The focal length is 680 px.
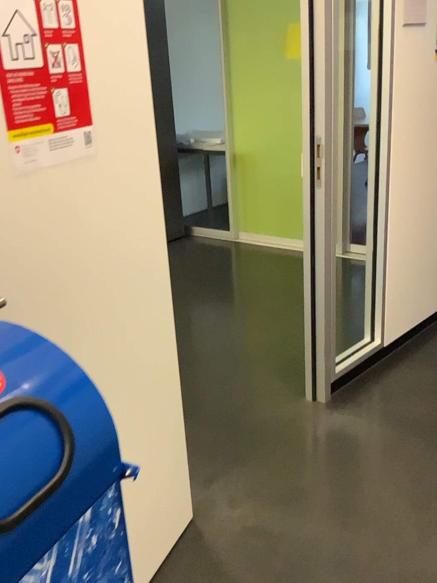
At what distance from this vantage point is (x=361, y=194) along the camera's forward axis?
3.12 metres

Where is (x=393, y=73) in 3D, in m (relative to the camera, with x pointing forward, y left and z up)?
(2.95, -0.74, 0.92)

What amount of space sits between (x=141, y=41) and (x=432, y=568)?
165 cm

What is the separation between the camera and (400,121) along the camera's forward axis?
10.0 ft

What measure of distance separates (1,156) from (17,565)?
2.52ft

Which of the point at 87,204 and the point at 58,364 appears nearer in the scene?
the point at 58,364

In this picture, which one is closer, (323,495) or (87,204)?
(87,204)

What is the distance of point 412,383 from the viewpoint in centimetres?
308

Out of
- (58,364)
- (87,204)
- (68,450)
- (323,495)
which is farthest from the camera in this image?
(323,495)

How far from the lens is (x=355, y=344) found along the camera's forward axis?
10.7 ft

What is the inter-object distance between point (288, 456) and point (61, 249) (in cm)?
144

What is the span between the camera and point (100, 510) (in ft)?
3.27

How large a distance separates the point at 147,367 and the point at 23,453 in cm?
104

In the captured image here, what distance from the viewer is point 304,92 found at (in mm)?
2551

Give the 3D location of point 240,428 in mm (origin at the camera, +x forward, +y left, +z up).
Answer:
(2797, -91, -564)

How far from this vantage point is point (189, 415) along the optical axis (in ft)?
9.58

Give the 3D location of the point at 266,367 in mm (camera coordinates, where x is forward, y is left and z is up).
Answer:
(3342, -234, -373)

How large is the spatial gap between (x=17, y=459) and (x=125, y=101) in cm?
108

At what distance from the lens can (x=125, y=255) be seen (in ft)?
5.72

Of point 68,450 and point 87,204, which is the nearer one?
point 68,450

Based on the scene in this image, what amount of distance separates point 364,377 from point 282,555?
51.1 inches

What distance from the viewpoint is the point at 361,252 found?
10.4ft

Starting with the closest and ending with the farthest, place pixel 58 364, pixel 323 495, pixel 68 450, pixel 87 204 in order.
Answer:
pixel 68 450
pixel 58 364
pixel 87 204
pixel 323 495
